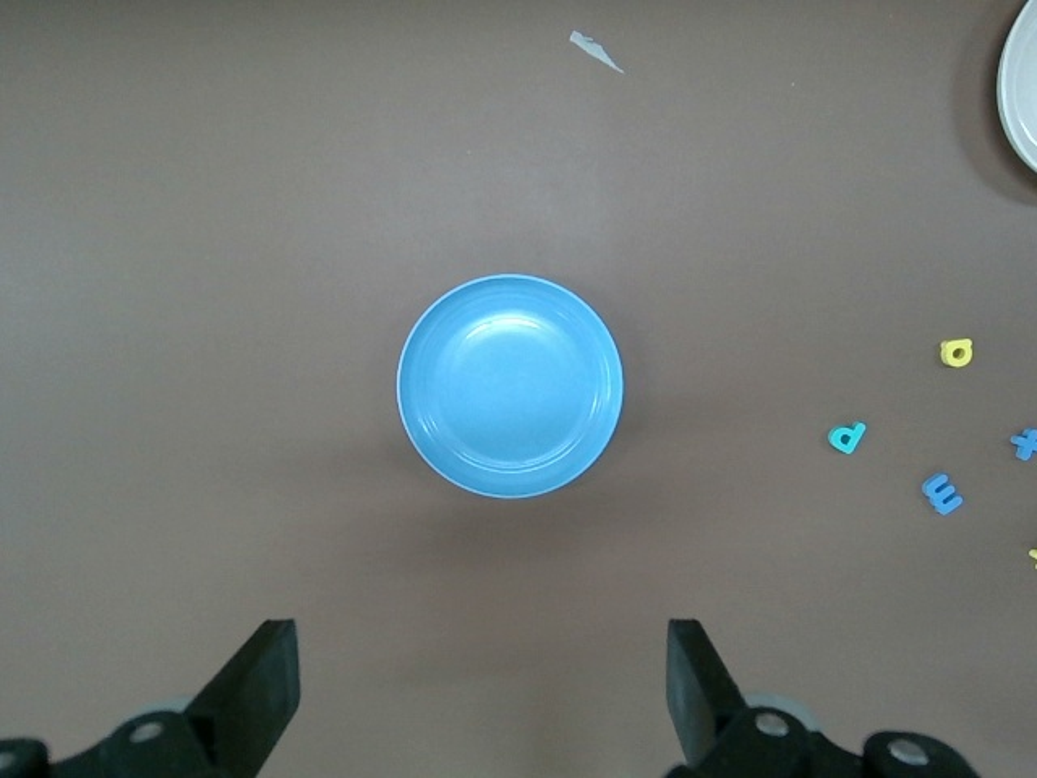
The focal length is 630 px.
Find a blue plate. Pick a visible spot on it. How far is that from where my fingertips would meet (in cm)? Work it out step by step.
Where the fingertips would meet: pixel (484, 633), depth ≈ 16.4 cm
Blue plate: pixel (509, 380), depth ≈ 56.5 cm
Ahead = object depth - fingertip depth = 56.5 - 16.4 = 40.1 cm
Right of the fingertips ≈ -0.2 cm
Down from the fingertips ≈ -7.7 cm
Straight-line distance = sqrt(ahead^2 + right^2 + down^2) = sqrt(40.1^2 + (-0.2)^2 + (-7.7)^2) = 40.8 cm
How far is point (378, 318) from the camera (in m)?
0.560
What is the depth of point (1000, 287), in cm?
56.7
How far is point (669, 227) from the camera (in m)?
0.553
